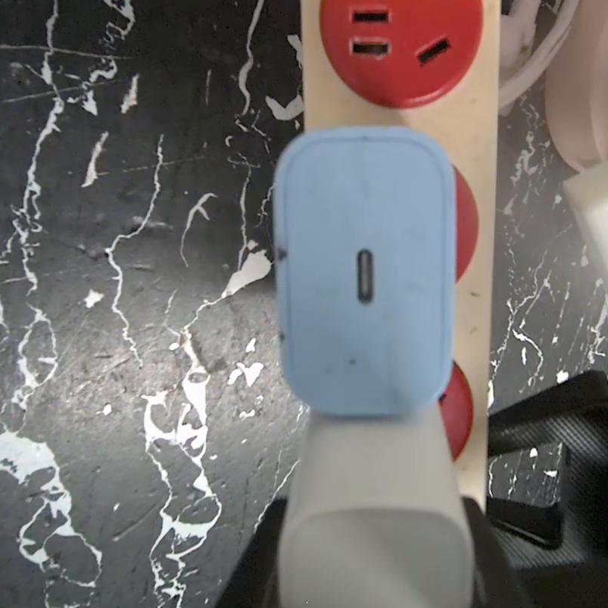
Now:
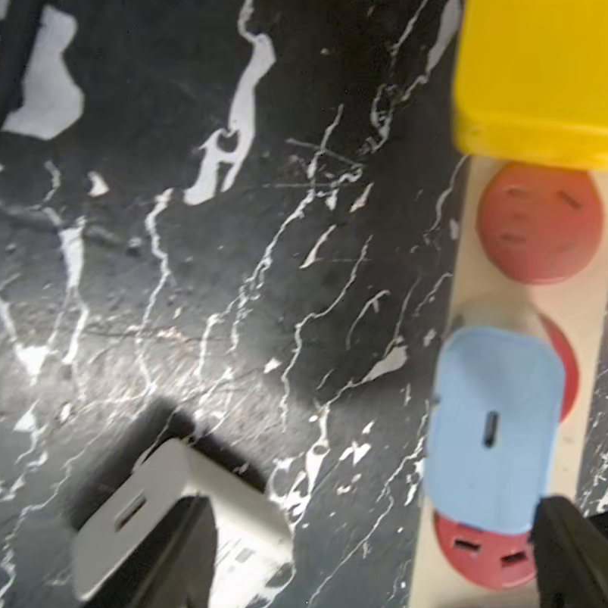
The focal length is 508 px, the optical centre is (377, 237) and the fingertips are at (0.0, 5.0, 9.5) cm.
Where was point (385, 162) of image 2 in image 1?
[144, 47]
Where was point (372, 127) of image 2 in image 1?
[109, 9]
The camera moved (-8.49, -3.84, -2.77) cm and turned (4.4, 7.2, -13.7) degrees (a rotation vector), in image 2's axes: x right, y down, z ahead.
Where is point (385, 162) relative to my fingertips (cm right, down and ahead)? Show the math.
Same point in image 1: (144, 47)
Lens distortion: small
Corrected for the turn = (144, 47) rotated by (-4.4, -7.2, 13.7) degrees = (121, 21)
Shift in x = 121 - 385 = -264 px
Pixels from centre = 121 - 377 = -256 px
Depth = (focal length * move right - pixels from centre * move ahead) / shift = (508 * (-8.49) - (-256) * (-2.77)) / (-264) = (-4312.92 - 709.12) / (-264) = -5022.04 / (-264) = 19.0 cm
Right of the camera: about 0.3 cm
Down from the camera: about -2.6 cm
From the fingertips = (right, down, depth) - fingertips = (0.3, -2.6, 19.0) - (0.0, 5.0, 9.5) = (0.3, -7.6, 9.5) cm
Would the fingertips close on that exact spot? no
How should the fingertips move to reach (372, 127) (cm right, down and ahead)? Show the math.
Same point in image 1: (109, 9)
Lens distortion: small
Corrected for the turn = (109, 9) rotated by (-4.4, -7.2, 13.7) degrees = (95, -26)
Shift in x = 95 - 372 = -277 px
Pixels from centre = 95 - 377 = -282 px
Depth = (focal length * move right - pixels from centre * move ahead) / shift = (508 * (-8.49) - (-282) * (-2.77)) / (-277) = (-4312.92 - 781.14) / (-277) = -5094.06 / (-277) = 18.4 cm
Right of the camera: about -0.1 cm
Down from the camera: about -3.7 cm
From the fingertips = (right, down, depth) - fingertips = (-0.1, -3.7, 18.4) - (0.0, 5.0, 9.5) = (-0.1, -8.7, 8.9) cm
Would the fingertips close on that exact spot? no
